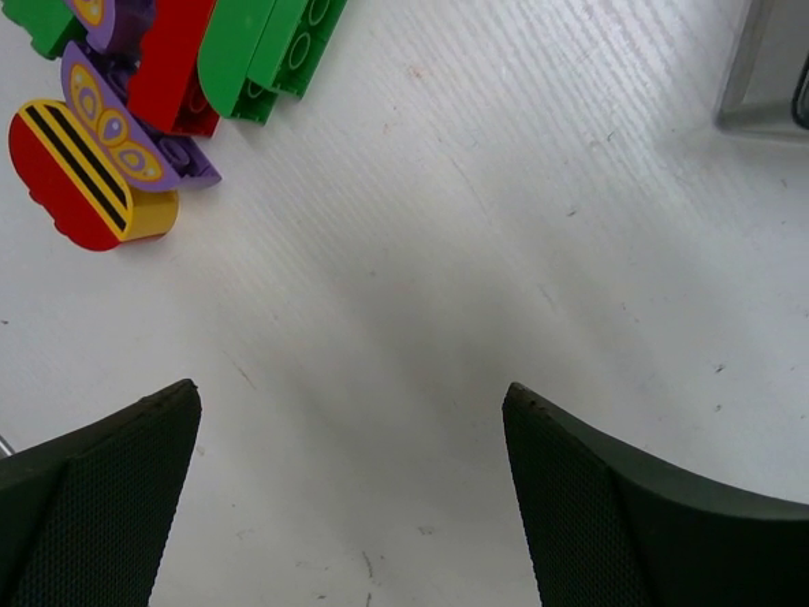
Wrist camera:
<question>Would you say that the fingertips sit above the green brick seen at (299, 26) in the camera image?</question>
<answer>No.</answer>
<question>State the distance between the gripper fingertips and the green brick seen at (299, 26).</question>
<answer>12.5 centimetres.</answer>
